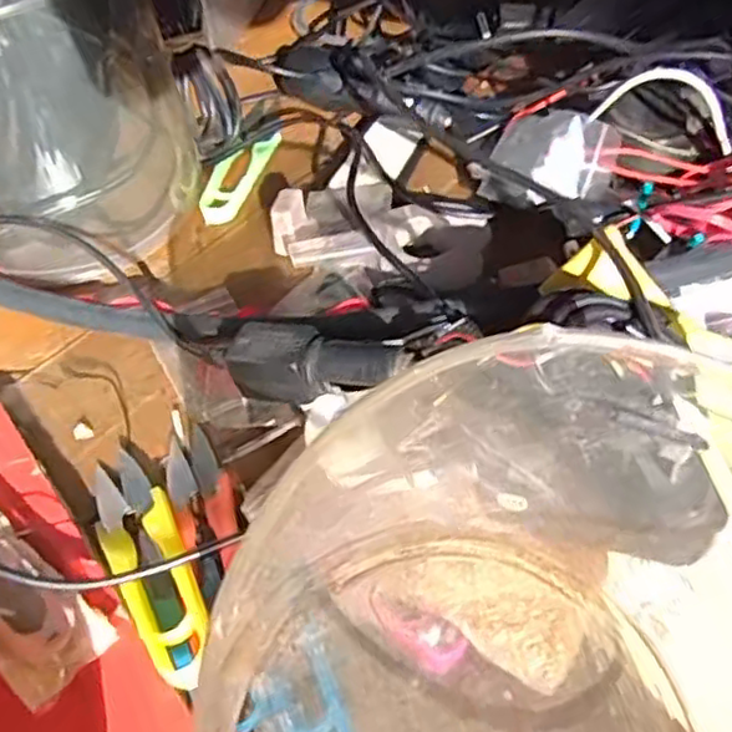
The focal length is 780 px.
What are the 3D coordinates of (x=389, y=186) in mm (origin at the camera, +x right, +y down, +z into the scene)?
(11, -83, 357)

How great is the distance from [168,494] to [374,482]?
0.076 meters

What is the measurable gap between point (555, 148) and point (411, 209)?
0.067 metres

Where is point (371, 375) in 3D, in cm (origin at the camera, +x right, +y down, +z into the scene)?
(0.2, 0.3, 25.3)

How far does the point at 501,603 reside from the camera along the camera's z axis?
0.767 feet

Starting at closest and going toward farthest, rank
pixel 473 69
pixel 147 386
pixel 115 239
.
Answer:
1. pixel 147 386
2. pixel 115 239
3. pixel 473 69

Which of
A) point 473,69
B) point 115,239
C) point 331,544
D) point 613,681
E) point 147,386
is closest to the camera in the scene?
point 613,681

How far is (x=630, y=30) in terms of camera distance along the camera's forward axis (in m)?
0.389

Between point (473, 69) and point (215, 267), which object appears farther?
point (473, 69)

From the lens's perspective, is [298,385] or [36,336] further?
[36,336]

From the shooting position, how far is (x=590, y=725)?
0.216m

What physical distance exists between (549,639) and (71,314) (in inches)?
8.73

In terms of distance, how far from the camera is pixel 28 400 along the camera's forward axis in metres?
0.307

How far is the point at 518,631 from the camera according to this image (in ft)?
0.752

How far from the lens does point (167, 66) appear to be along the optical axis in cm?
38.6

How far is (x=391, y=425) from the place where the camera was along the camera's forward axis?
0.256 meters

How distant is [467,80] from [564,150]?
4.40 inches

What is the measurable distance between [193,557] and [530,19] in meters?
0.363

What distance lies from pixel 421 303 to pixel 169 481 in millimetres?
113

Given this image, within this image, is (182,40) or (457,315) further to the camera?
(182,40)

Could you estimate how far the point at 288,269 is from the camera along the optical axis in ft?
1.142

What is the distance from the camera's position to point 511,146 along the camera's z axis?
34.4 cm

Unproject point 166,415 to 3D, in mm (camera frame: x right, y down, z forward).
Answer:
(-78, 19, 304)
